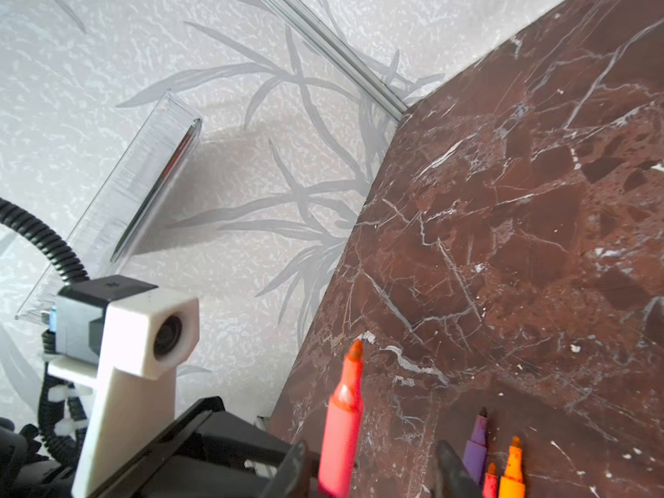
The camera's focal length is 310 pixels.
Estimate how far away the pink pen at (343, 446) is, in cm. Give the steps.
True size ~ 1.4 cm
Edges: (322, 443), (356, 448)
Size in the image = sqrt((356 - 322)**2 + (448 - 443)**2) = 34 px
Depth = focal length * true size / size in the image = 310 * 1.4 / 34 = 12.8 cm
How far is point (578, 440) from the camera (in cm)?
19.8
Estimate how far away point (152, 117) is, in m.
0.448
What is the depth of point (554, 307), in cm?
24.6
